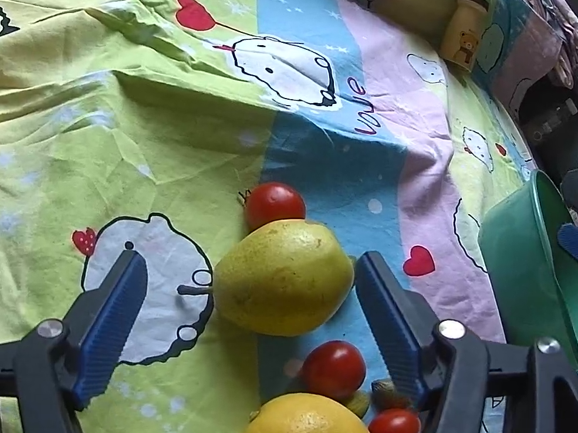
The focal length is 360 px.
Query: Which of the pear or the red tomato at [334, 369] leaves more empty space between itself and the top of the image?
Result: The red tomato.
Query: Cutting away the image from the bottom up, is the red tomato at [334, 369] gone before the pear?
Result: Yes.
